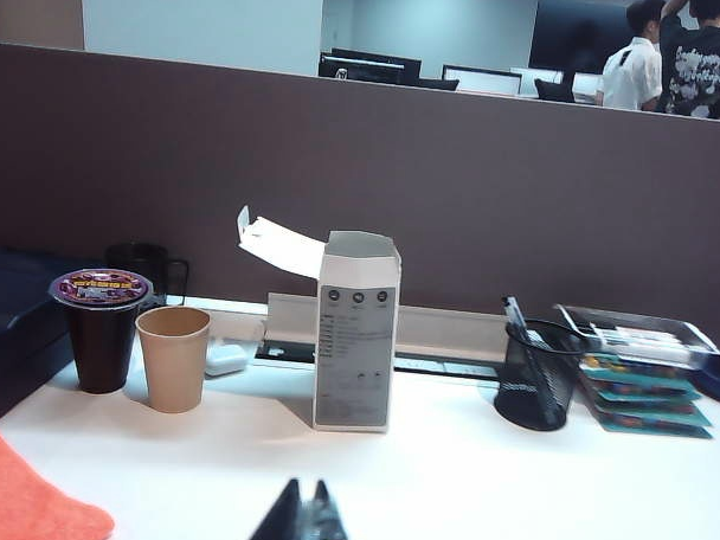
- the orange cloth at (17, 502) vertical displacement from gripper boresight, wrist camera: down: 10.6 inches
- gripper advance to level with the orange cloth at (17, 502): 8.4 inches
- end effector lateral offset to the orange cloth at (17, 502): left: 10.1 inches
